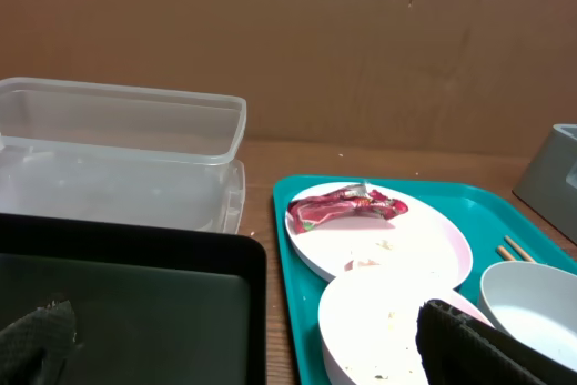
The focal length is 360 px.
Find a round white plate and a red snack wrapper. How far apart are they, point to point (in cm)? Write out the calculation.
Round white plate: at (417, 241), depth ≈ 38.8 cm
Red snack wrapper: at (351, 201), depth ≈ 39.1 cm
Offset across the image ≈ 8.4 cm
Depth offset = 39.1 - 38.8 = 0.3 cm
Distance = √(offset across the image² + depth offset²) = √(8.4² + 0.3²) = 8.4 cm
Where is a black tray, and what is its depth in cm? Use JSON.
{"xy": [163, 286], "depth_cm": 31.5}
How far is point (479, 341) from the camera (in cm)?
7.1
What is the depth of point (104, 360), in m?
0.253
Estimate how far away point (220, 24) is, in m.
0.516
